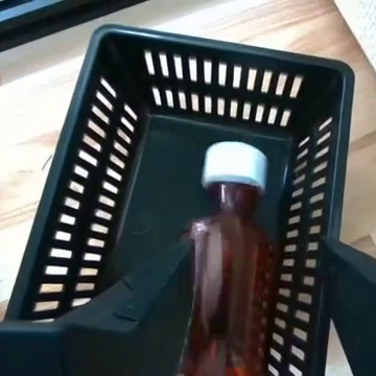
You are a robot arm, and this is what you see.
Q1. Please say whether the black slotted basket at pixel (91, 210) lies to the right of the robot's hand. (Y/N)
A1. N

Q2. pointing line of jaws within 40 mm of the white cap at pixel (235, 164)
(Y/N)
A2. Y

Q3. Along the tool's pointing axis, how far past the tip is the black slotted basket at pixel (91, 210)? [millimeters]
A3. Ignoring sideways offset, the black slotted basket at pixel (91, 210) is ahead of the fingertips along the gripper's pointing direction by 43 mm.

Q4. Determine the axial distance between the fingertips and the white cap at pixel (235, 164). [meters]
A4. Measured along the approach axis, the fingertips are short of the white cap at pixel (235, 164) by 0.041 m.

